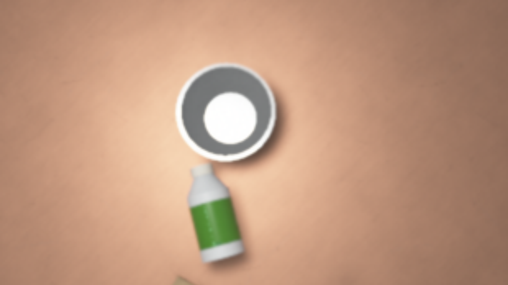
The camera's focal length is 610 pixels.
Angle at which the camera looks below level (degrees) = 82
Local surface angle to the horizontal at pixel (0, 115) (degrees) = 0
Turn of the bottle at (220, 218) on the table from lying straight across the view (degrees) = 75
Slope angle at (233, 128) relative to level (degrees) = 0
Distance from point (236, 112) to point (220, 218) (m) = 0.153
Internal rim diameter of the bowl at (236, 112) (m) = 0.117
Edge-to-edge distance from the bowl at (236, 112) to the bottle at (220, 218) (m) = 0.011
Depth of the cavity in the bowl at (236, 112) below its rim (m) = 0.056
